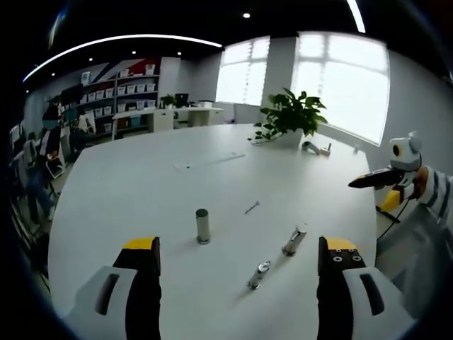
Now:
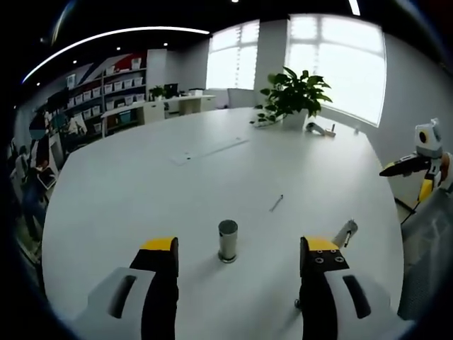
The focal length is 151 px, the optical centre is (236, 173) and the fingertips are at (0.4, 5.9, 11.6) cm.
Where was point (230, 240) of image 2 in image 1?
[204, 224]
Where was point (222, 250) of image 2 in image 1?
[198, 232]
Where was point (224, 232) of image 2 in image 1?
[198, 216]
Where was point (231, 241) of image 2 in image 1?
[204, 226]
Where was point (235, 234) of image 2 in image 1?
[206, 219]
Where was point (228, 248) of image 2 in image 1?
[202, 230]
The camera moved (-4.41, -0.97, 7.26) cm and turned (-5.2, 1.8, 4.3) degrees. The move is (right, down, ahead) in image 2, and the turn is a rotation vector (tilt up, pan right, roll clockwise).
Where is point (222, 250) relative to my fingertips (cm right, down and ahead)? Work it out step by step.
In image 1: (198, 232)
Lens distortion: small
With the camera's turn undone = (198, 232) rotated by (5.2, -1.8, -4.3) degrees = (198, 220)
Shift in y = 220 − 250 = -30 px
Pixels from centre = 220 − 173 = 47 px
Depth = (focal length × move down − pixels from centre × move ahead) / shift = (151 × (-0.97) − 47 × 7.26) / (-30) = (-146.47 − 341.22) / (-30) = -487.69 / (-30) = 16.3 cm
Right of the camera ≈ -1.7 cm
Down from the camera ≈ 9.2 cm
Offset = (right, down, depth) − fingertips = (-1.7, 9.2, 16.3) − (0.4, 5.9, 11.6) = (-2.1, 3.3, 4.7) cm
If I closed now, would that point be between the fingertips? no
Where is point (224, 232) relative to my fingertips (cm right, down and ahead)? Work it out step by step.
In image 1: (198, 216)
Lens distortion: small
With the camera's turn undone = (198, 216) rotated by (5.2, -1.8, -4.3) degrees = (197, 205)
Shift in x = 197 − 224 = -27 px
Pixels from centre = 197 − 236 = -39 px
Depth = (focal length × move right − pixels from centre × move ahead) / shift = (151 × (-4.41) − (-39) × 7.26) / (-27) = (-665.91 − (-283.14)) / (-27) = -382.77 / (-27) = 14.2 cm
Right of the camera ≈ -1.3 cm
Down from the camera ≈ 5.9 cm
Offset = (right, down, depth) − fingertips = (-1.3, 5.9, 14.2) − (0.4, 5.9, 11.6) = (-1.7, 0.0, 2.6) cm
If I closed now, would that point be between the fingertips? no
